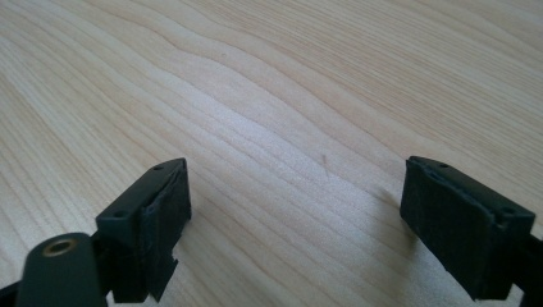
For this image, is the camera closer to the surface at (x=386, y=104) or not, when compared with the surface at (x=249, y=284)? -> No.
Camera distance of the surface at (x=311, y=288)? Report lengths in m. -> Roughly 0.090 meters.
Tell me how far into the scene the surface at (x=484, y=51) sits, measured from the camera. Report lengths in m. -> Roughly 0.144 meters.
I need to know: is the surface at (x=428, y=242) nearer the camera than the surface at (x=350, y=53) is? -> Yes.
distance camera the surface at (x=512, y=19)
Report lengths in m. -> Roughly 0.156 meters.
